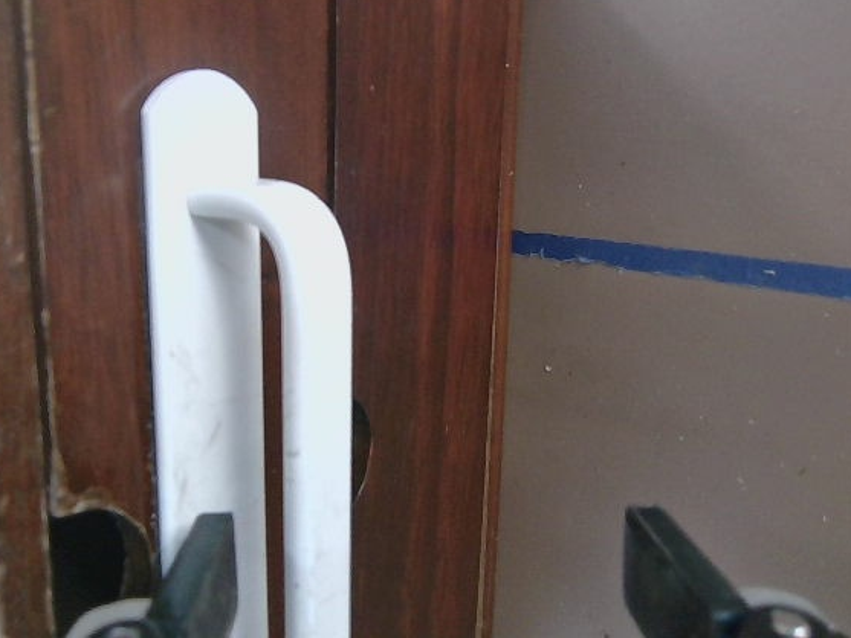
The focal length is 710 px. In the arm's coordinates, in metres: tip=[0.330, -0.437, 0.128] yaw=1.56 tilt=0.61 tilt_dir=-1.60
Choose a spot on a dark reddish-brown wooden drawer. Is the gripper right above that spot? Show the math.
Dark reddish-brown wooden drawer: pixel (414, 209)
Where the gripper would land: (425, 529)
Error right in the picture ≈ -0.034 m
Error up in the picture ≈ 0.072 m
Picture right, in the arm's axes = (cos(yaw), sin(yaw)) = (cos(1.56), sin(1.56)) = (0.011, 1.000)
Picture up, in the arm's axes = (-sin(yaw), cos(yaw)) = (-1.000, 0.011)
Move = error right × picture right + error up × picture up = -0.034 × (0.011, 1.000) + 0.072 × (-1.000, 0.011) = (-0.072, -0.033) m
Target = tip + move = (0.330, -0.437) + (-0.072, -0.033) = (0.258, -0.470) m
Length of the move = √((-0.072)² + (-0.033)²) = 0.079 m
Lined up (within 0.02 m)? 0.079 ≥ 0.02, so no
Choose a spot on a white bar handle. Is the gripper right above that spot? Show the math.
White bar handle: pixel (309, 411)
Where the gripper would land: (425, 529)
Error right in the picture ≈ -0.002 m
Error up in the picture ≈ 0.036 m
Picture right, in the arm's axes = (cos(yaw), sin(yaw)) = (cos(1.56), sin(1.56)) = (0.011, 1.000)
Picture up, in the arm's axes = (-sin(yaw), cos(yaw)) = (-1.000, 0.011)
Move = error right × picture right + error up × picture up = -0.002 × (0.011, 1.000) + 0.036 × (-1.000, 0.011) = (-0.036, -0.002) m
Target = tip + move = (0.330, -0.437) + (-0.036, -0.002) = (0.294, -0.439) m
Length of the move = √((-0.036)² + (-0.002)²) = 0.036 m
Lined up (within 0.02 m)? 0.036 ≥ 0.02, so no
